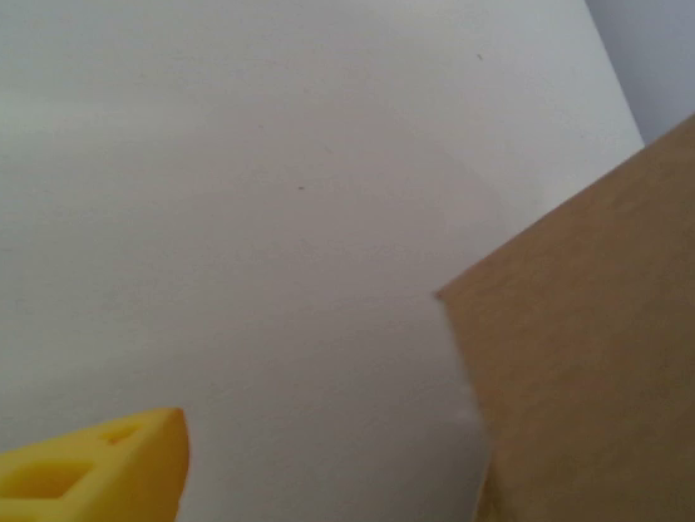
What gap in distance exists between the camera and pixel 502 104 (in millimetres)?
361

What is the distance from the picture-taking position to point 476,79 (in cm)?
34.3

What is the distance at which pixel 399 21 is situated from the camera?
0.296 m

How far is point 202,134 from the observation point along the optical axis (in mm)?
179

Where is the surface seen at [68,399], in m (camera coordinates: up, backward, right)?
(-0.037, -0.129, -0.074)

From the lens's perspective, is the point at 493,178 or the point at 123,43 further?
the point at 493,178

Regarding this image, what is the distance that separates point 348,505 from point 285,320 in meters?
0.070

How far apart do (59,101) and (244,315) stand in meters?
0.089

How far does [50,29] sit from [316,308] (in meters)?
0.130

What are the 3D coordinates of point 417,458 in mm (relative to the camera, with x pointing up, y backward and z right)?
(-83, -208, 29)

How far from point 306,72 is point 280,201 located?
0.072 metres

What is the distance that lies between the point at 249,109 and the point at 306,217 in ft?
0.162

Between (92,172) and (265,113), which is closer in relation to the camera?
(92,172)

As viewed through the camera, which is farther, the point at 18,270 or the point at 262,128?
the point at 262,128

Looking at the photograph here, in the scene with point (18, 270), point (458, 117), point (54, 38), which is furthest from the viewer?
point (458, 117)

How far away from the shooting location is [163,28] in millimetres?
180

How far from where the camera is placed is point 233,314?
169 millimetres

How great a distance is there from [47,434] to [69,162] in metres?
0.077

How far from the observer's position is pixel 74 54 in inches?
6.07

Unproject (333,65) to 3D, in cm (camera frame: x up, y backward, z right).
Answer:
(9.6, -24.1, -0.7)

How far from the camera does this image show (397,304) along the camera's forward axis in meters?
0.225

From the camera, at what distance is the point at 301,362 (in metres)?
0.182

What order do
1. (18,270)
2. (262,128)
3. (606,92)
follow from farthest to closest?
(606,92), (262,128), (18,270)
